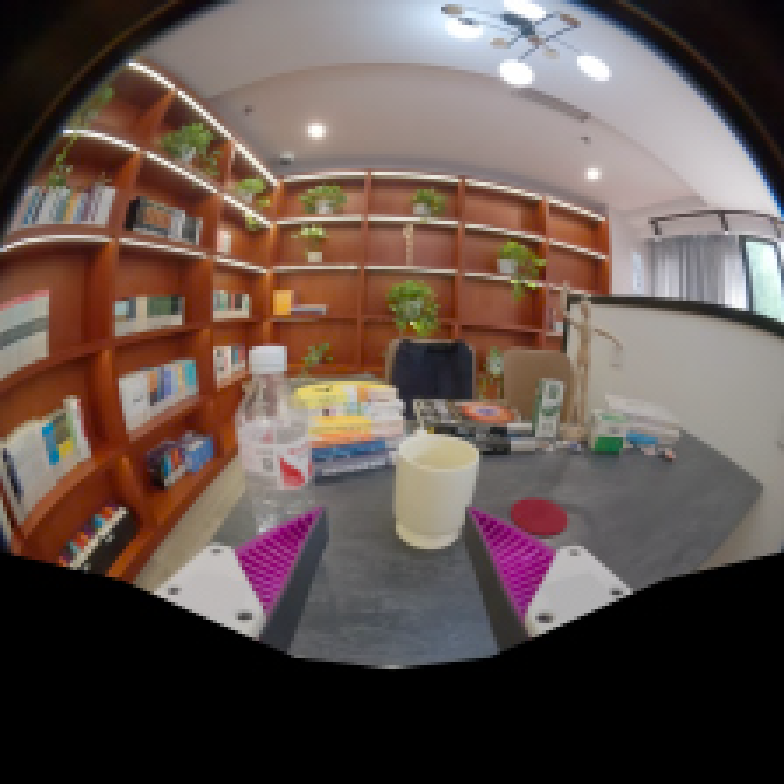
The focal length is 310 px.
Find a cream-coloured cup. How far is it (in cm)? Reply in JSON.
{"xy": [435, 474], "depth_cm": 28.0}
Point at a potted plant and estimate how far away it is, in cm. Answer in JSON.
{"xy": [411, 302], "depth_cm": 229.8}
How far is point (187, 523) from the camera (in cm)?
121.6
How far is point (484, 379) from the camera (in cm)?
256.3
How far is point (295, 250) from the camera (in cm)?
242.7
